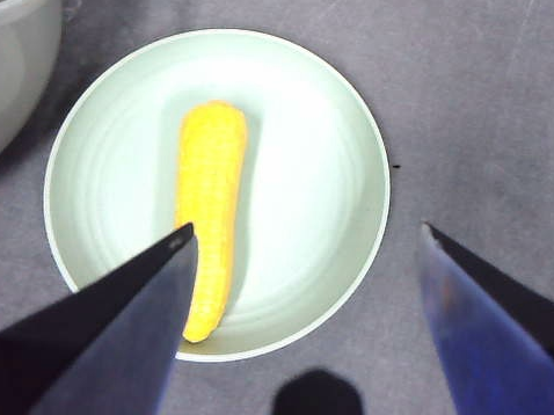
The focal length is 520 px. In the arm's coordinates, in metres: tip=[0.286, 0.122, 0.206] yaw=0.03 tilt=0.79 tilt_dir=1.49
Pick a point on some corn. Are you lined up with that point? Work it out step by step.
Corn: at (213, 208)
Spot straight below the gripper: (268, 308)
Gap right in the image ≈ -0.035 m
Gap up in the image ≈ 0.049 m
Image right, in the arm's axes = (cos(yaw), sin(yaw)) = (cos(0.03), sin(0.03)) = (1.000, 0.030)
Image up, in the arm's axes = (-sin(yaw), cos(yaw)) = (-0.030, 1.000)
Move = gap right × image right + gap up × image up = -0.035 × (1.000, 0.030) + 0.049 × (-0.030, 1.000) = (-0.036, 0.048) m
Goal = tip + move = (0.286, 0.122) + (-0.036, 0.048) = (0.250, 0.170) m
Distance to move = √((-0.036)² + 0.048²) = 0.060 m
Lined up (within 0.02 m)? 0.060 ≥ 0.02, so no
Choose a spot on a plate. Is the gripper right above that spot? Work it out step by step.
Plate: at (312, 195)
Spot straight below the gripper: (268, 308)
Gap right in the image ≈ 0.025 m
Gap up in the image ≈ 0.069 m
Image right, in the arm's axes = (cos(yaw), sin(yaw)) = (cos(0.03), sin(0.03)) = (1.000, 0.030)
Image up, in the arm's axes = (-sin(yaw), cos(yaw)) = (-0.030, 1.000)
Move = gap right × image right + gap up × image up = 0.025 × (1.000, 0.030) + 0.069 × (-0.030, 1.000) = (0.023, 0.070) m
Goal = tip + move = (0.286, 0.122) + (0.023, 0.070) = (0.309, 0.192) m
Distance to move = √(0.023² + 0.070²) = 0.074 m
Lined up (within 0.02 m)? 0.074 ≥ 0.02, so no
